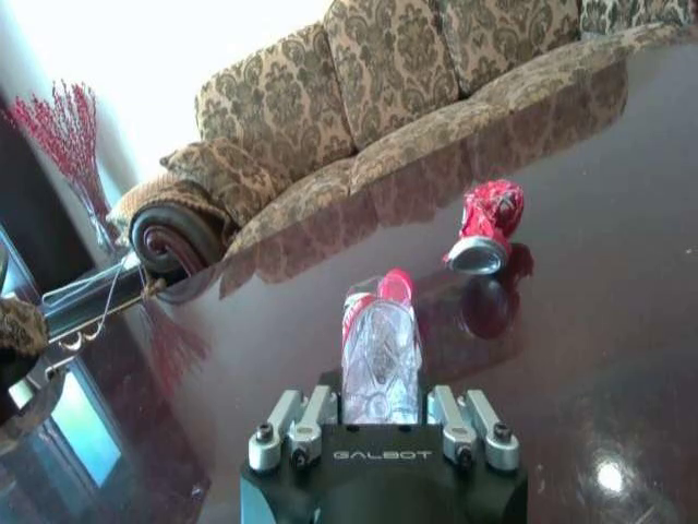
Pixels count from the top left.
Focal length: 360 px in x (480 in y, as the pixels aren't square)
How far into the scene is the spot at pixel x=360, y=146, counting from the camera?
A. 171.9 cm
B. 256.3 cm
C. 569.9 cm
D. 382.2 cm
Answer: A.
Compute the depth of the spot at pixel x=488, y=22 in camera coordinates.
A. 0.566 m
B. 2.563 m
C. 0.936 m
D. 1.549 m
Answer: D.
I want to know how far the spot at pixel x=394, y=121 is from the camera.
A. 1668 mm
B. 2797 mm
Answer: A.
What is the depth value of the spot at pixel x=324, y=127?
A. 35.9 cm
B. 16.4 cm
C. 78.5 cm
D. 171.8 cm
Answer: D.
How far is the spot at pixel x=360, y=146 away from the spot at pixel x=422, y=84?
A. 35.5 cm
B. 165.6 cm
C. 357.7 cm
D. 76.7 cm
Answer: A.
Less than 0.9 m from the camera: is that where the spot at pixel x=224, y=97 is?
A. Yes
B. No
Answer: B.
